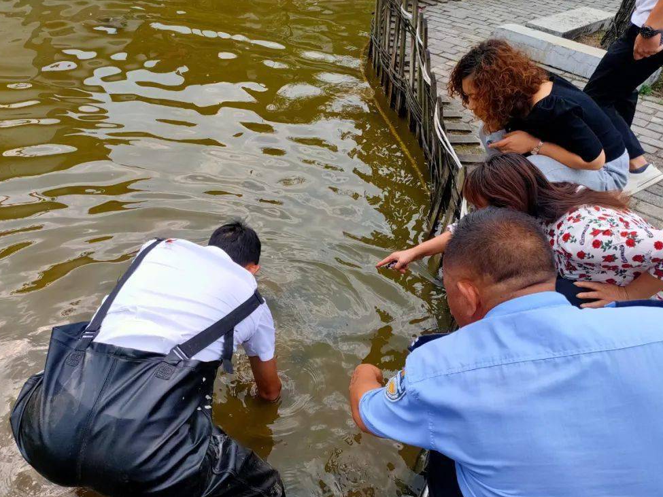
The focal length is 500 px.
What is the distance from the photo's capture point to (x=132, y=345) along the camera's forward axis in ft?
6.69

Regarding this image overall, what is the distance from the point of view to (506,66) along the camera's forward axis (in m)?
2.97

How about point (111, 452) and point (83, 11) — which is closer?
point (111, 452)

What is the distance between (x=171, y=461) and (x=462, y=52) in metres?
7.44

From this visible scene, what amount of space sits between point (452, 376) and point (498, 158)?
1549 mm

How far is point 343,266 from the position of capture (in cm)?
437

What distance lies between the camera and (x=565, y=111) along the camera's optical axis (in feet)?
9.56

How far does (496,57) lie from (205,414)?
8.43ft

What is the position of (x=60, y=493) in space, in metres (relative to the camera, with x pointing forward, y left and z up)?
(2.63, 1.45, -1.31)

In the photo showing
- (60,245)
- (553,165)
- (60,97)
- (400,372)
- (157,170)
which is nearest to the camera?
(400,372)

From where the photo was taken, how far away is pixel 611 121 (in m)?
3.48

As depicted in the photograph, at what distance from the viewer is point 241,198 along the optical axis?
5.00 m

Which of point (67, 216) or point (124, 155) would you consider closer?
point (67, 216)

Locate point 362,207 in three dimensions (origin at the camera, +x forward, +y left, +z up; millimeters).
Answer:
(5068, -318, 422)

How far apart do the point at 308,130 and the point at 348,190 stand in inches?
54.2

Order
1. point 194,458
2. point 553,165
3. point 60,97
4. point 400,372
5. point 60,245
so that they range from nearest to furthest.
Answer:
1. point 400,372
2. point 194,458
3. point 553,165
4. point 60,245
5. point 60,97

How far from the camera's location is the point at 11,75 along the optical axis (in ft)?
21.8

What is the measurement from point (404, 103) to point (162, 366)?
5419 millimetres

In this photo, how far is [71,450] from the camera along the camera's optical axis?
1.88 metres

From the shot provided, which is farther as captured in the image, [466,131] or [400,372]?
[466,131]

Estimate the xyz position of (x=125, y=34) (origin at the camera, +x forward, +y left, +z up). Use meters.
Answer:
(8.03, 3.33, 3.46)

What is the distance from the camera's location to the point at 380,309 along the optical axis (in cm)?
401

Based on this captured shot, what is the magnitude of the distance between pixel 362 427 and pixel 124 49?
7.56 m
